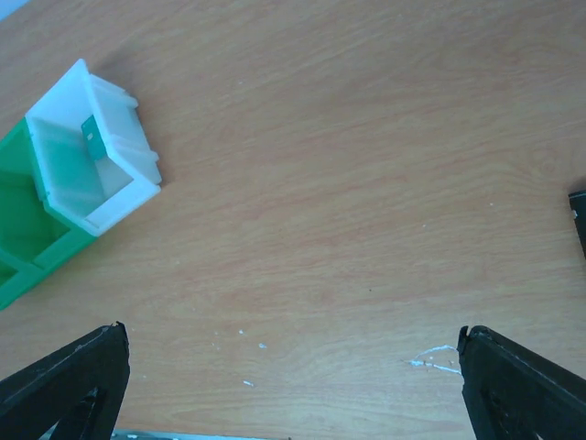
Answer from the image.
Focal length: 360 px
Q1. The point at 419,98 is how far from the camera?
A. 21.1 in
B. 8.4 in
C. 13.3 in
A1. C.

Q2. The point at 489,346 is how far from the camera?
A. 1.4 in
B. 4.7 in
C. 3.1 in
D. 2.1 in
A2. C.

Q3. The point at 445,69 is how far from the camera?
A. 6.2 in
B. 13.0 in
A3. B.

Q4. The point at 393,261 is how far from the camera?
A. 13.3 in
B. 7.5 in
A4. A.

